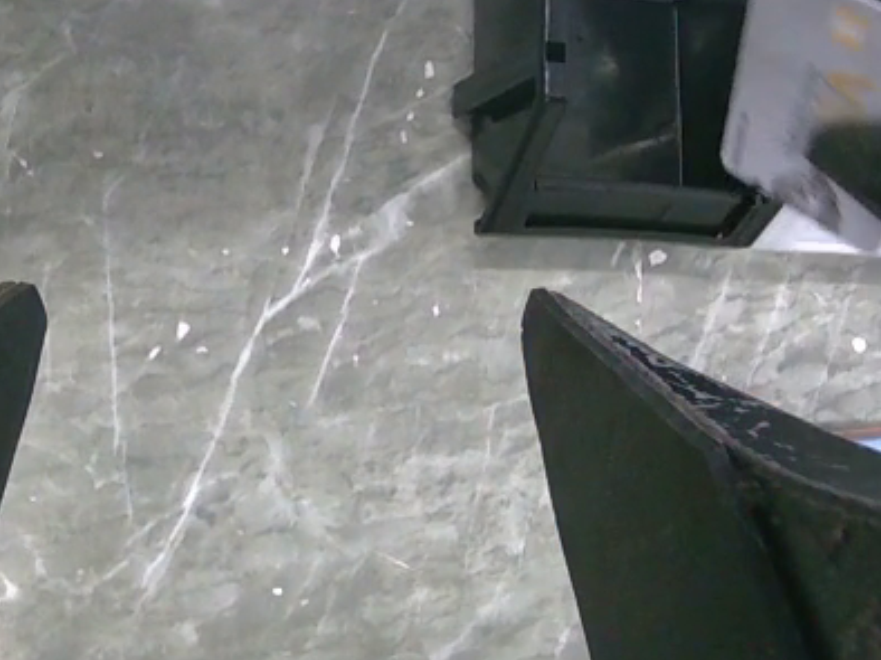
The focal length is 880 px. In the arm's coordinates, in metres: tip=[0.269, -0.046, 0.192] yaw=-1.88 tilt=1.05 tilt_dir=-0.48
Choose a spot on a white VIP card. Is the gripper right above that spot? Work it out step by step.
White VIP card: pixel (832, 54)
Going straight down, the gripper lands at: (191, 324)
Error right in the picture ≈ 0.143 m
Error up in the picture ≈ 0.067 m
Picture right, in the arm's axes = (cos(yaw), sin(yaw)) = (cos(-1.88), sin(-1.88)) = (-0.304, -0.953)
Picture up, in the arm's axes = (-sin(yaw), cos(yaw)) = (0.953, -0.304)
Move = error right × picture right + error up × picture up = 0.143 × (-0.304, -0.953) + 0.067 × (0.953, -0.304) = (0.020, -0.157) m
Target = tip + move = (0.269, -0.046) + (0.020, -0.157) = (0.289, -0.203) m
Distance to move = √(0.020² + (-0.157)²) = 0.158 m
Lined up (within 0.02 m)? 0.158 ≥ 0.02, so no
